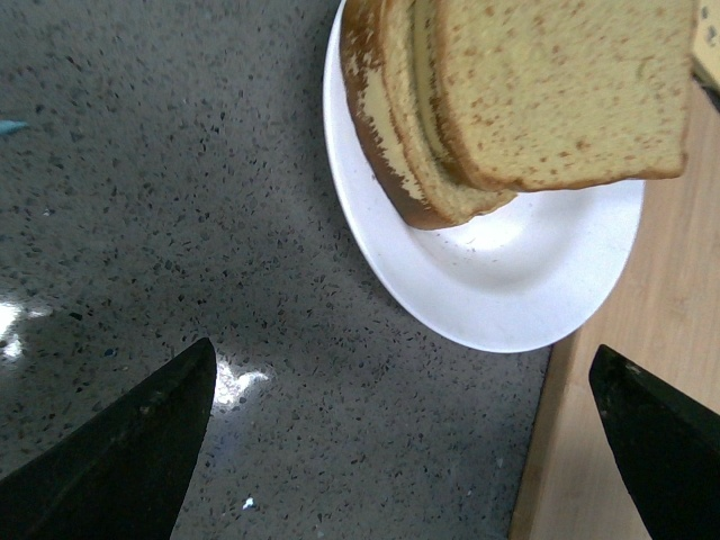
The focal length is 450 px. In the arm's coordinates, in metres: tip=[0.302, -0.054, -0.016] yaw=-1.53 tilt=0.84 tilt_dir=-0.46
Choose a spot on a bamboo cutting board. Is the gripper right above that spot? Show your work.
Bamboo cutting board: at (658, 317)
Where the gripper would land: (271, 364)
Error right in the image ≈ 0.256 m
Error up in the image ≈ 0.034 m
Image right, in the arm's axes = (cos(yaw), sin(yaw)) = (cos(-1.53), sin(-1.53)) = (0.041, -0.999)
Image up, in the arm's axes = (-sin(yaw), cos(yaw)) = (0.999, 0.041)
Move = error right × image right + error up × image up = 0.256 × (0.041, -0.999) + 0.034 × (0.999, 0.041) = (0.044, -0.254) m
New position = tip + move = (0.302, -0.054) + (0.044, -0.254) = (0.346, -0.308) m
Length of the move = √(0.044² + (-0.254)²) = 0.258 m
Lined up (within 0.02 m)? 0.258 ≥ 0.02, so no
